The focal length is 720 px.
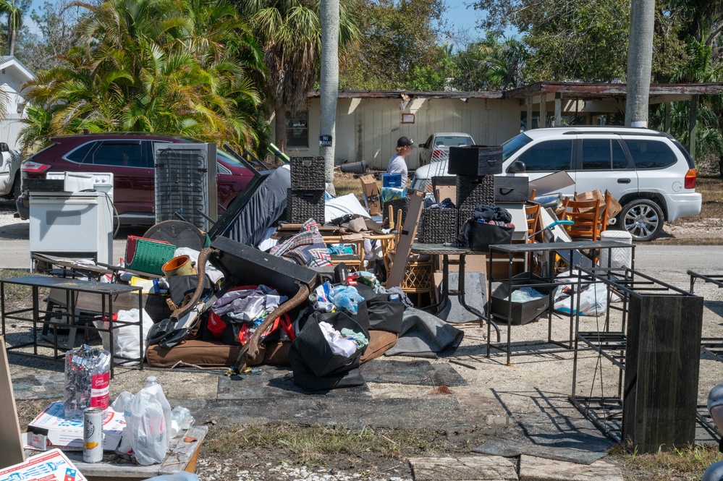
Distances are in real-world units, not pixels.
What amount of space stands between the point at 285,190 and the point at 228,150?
4.56 meters

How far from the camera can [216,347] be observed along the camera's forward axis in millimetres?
6121

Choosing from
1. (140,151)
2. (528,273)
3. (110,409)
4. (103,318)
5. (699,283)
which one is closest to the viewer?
(110,409)

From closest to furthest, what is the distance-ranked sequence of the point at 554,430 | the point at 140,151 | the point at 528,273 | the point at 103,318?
the point at 554,430 < the point at 103,318 < the point at 528,273 < the point at 140,151

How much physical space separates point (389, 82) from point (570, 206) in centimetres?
2263

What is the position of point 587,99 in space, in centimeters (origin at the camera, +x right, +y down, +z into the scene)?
(714, -446, 2278)

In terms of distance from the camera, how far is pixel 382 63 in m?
31.6

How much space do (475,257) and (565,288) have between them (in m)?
1.09

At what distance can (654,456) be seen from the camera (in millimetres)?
4363

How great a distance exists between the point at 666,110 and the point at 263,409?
1964 cm

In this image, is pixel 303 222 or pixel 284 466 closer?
pixel 284 466

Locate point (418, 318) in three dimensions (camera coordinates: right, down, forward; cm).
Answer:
(54, 74, 683)

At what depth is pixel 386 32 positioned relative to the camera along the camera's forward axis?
101 feet

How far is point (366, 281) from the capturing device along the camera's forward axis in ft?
22.9

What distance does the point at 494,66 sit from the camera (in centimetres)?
3072

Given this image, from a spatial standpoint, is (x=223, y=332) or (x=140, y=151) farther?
(x=140, y=151)

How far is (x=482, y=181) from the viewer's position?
813 cm

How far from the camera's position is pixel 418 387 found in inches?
225

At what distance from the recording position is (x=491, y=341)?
7148mm

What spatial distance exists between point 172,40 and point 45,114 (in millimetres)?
3357

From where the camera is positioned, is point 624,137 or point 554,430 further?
point 624,137

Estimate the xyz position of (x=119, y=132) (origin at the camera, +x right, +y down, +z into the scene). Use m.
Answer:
(-4.66, -2.09, 13.84)

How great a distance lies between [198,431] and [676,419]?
2887 mm
